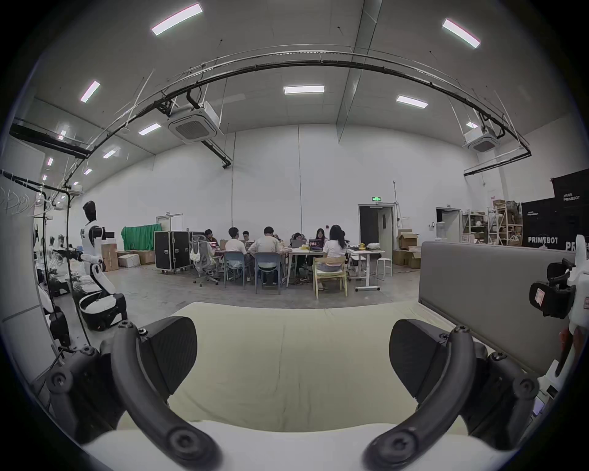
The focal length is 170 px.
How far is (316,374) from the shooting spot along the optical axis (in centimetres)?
58.8

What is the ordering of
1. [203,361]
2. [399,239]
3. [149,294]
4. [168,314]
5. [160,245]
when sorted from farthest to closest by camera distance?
[399,239]
[160,245]
[149,294]
[168,314]
[203,361]

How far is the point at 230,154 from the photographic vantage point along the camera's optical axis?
6.241 m

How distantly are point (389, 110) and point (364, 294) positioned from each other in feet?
20.803

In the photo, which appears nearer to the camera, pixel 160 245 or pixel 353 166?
pixel 160 245

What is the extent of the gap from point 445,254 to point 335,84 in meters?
5.509

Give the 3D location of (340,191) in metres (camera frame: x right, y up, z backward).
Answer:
(1.656, 1.637, -6.042)

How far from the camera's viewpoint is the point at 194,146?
6314 millimetres

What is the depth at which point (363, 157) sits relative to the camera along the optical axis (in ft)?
19.592

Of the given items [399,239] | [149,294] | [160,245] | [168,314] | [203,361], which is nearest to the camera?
[203,361]

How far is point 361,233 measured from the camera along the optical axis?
6588 millimetres

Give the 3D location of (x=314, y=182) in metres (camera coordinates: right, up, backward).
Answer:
(0.712, 1.957, -6.086)

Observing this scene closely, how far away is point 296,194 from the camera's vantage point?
612.0 centimetres

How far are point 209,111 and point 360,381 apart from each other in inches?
160.67

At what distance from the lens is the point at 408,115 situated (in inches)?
183.81

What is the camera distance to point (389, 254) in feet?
20.258

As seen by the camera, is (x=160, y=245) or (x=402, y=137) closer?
(x=160, y=245)

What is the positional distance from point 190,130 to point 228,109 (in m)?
2.935

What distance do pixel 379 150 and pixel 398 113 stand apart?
1735 millimetres

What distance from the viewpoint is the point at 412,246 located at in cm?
502.2

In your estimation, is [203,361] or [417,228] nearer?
[203,361]

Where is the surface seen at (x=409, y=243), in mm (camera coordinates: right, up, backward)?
(4065, -236, -5305)

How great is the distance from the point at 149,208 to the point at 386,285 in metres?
9.760
